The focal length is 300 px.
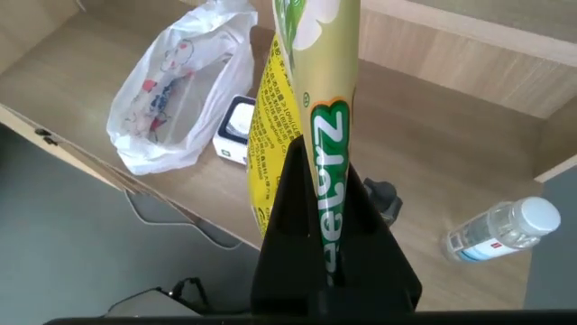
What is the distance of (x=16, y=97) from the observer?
64.7cm

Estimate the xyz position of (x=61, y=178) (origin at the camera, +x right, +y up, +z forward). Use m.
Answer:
(-1.027, -0.076, 1.337)

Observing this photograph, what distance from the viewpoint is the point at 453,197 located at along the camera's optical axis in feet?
1.708

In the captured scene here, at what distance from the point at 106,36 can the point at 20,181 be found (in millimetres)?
1083

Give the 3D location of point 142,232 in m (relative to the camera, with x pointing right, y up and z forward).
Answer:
(-0.597, -0.292, 1.217)

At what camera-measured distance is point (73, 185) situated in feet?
4.330

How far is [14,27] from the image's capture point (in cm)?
71.7

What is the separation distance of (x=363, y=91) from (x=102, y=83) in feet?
1.868

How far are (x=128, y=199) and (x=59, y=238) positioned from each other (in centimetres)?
31.4

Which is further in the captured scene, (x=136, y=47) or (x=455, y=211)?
(x=136, y=47)

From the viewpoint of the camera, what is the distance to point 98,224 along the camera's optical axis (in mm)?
1238

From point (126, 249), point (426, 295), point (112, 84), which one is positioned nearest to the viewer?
point (426, 295)

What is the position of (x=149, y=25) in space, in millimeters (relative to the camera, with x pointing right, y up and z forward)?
(-339, 333, 721)

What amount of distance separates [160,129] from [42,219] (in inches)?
41.73

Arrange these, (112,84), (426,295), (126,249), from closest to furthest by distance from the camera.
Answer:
1. (426,295)
2. (112,84)
3. (126,249)

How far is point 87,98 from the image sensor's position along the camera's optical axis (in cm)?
63.5

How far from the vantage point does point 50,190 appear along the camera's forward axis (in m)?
1.318

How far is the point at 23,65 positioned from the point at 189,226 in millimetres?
756

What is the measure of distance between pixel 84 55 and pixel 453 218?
0.861 m

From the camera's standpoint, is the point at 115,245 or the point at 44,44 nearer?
the point at 44,44

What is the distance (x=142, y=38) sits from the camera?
27.69 inches

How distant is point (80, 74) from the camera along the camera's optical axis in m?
0.667
